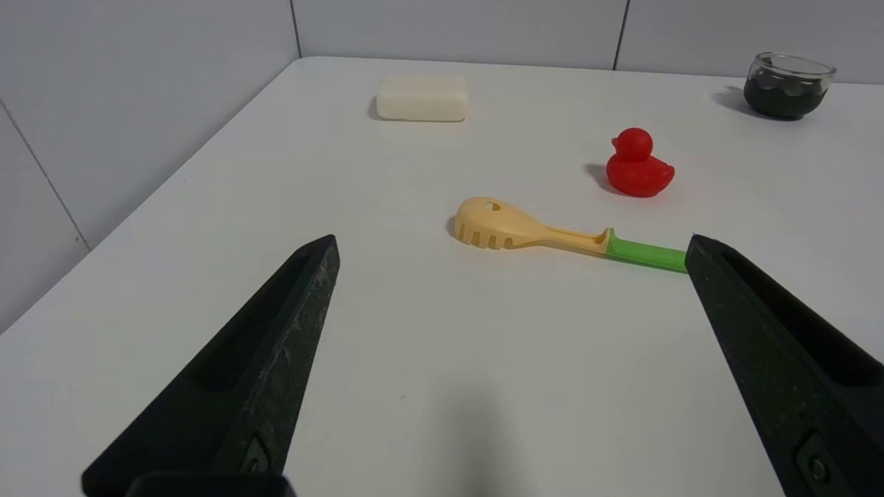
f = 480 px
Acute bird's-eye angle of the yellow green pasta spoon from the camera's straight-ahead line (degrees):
77
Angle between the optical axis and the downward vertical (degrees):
51
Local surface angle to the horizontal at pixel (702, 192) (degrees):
0
